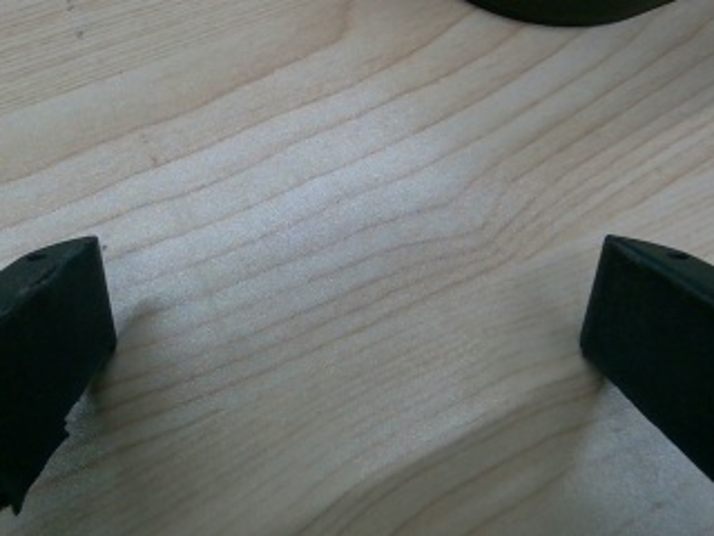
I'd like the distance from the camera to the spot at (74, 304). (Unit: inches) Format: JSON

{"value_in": 2.8}

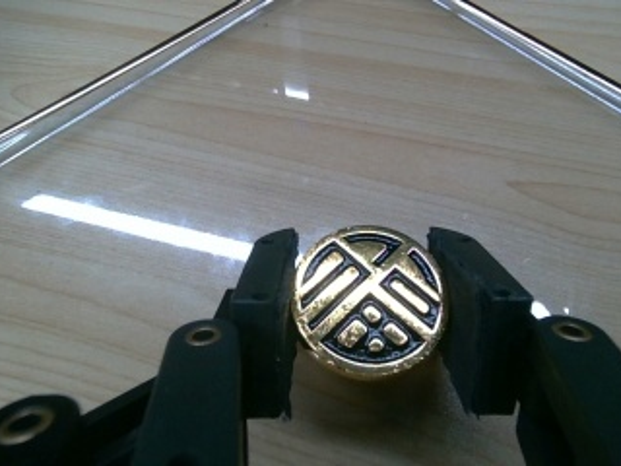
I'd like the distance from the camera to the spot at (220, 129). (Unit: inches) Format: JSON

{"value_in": 5.9}

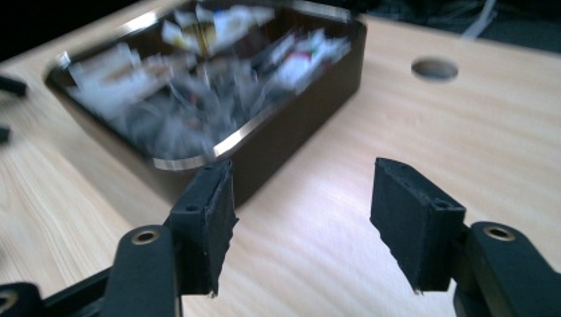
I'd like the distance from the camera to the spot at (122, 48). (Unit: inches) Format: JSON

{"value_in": 13.1}

